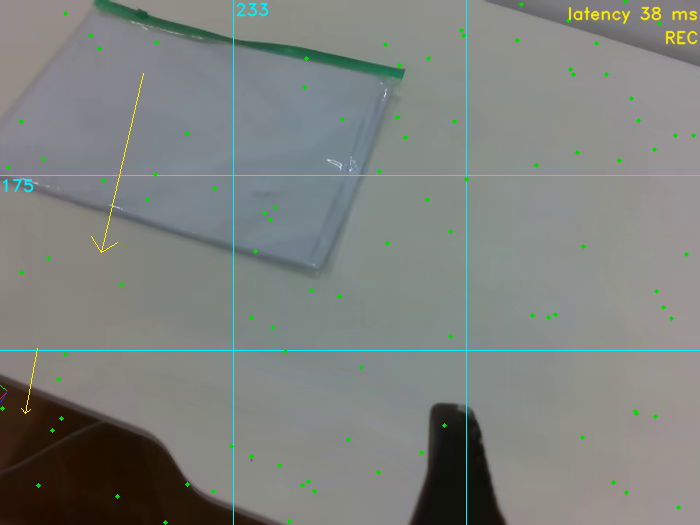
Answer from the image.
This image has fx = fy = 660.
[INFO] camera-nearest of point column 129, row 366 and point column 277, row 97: Point column 129, row 366
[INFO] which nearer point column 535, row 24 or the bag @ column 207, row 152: The bag @ column 207, row 152
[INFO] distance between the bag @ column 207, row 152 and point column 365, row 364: 23.8 cm
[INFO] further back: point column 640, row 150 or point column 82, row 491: Point column 82, row 491
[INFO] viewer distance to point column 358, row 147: 60.1 cm
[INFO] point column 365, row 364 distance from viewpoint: 49.3 cm
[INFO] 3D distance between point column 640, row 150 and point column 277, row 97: 34.1 cm
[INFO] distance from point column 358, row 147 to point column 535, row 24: 26.0 cm
